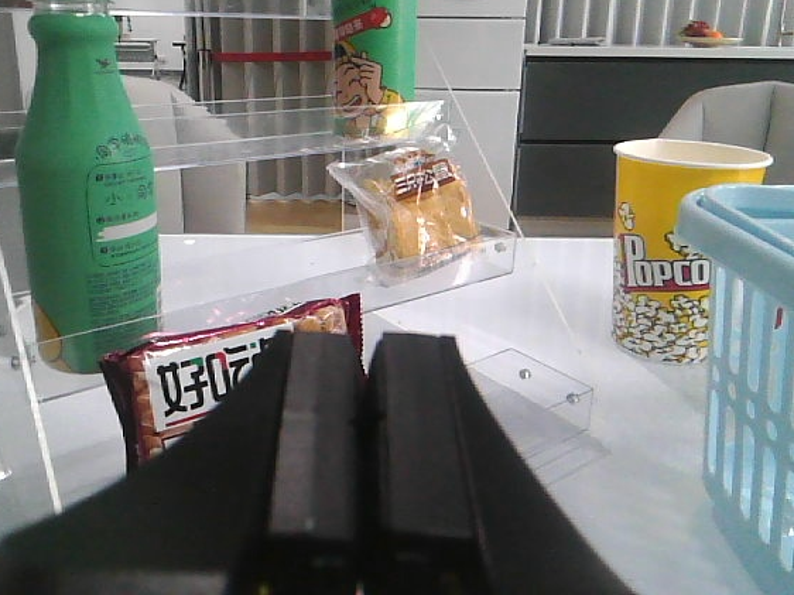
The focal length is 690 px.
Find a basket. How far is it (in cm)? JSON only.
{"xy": [755, 231], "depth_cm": 32.6}
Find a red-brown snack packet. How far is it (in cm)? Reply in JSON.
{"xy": [164, 382], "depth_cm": 33.0}
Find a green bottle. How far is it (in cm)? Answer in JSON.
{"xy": [84, 153], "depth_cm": 33.5}
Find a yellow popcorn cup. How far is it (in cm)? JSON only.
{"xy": [661, 280], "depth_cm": 57.8}
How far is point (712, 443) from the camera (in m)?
0.404
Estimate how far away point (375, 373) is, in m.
0.102
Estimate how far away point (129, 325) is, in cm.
35.7
